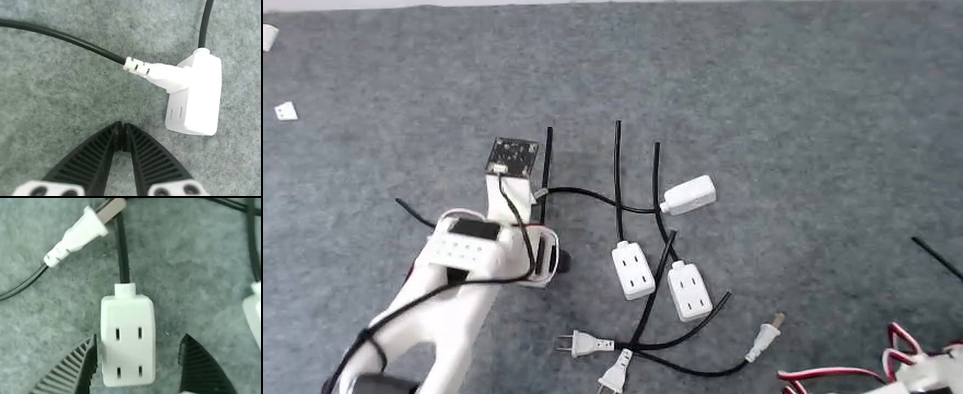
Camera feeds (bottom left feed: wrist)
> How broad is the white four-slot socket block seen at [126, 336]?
3.1 centimeters
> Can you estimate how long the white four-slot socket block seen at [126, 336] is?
6.0 centimeters
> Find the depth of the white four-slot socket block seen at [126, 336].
12.0 centimeters
